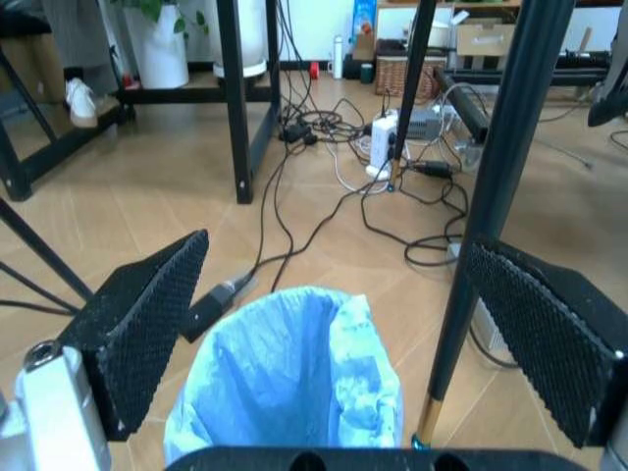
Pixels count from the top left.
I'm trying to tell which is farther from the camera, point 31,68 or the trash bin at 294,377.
Point 31,68.

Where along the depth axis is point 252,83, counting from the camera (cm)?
228.3 cm.

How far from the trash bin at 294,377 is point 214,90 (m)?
1.534 m.

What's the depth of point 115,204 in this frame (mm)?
1156 mm.

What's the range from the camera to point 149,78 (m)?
2.211 m.

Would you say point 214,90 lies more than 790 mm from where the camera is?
Yes.

